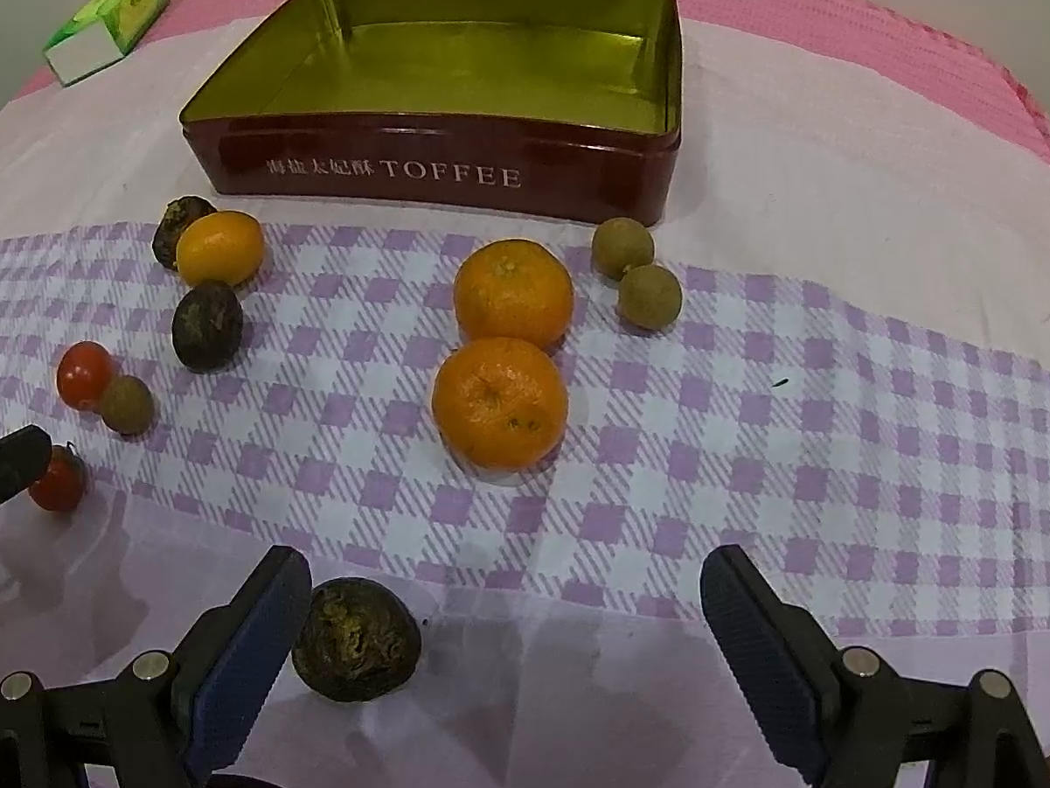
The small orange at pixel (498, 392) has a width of 4.2 cm.
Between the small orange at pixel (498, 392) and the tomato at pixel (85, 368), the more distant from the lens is the tomato.
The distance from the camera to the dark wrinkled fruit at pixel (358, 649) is 13.6 cm.
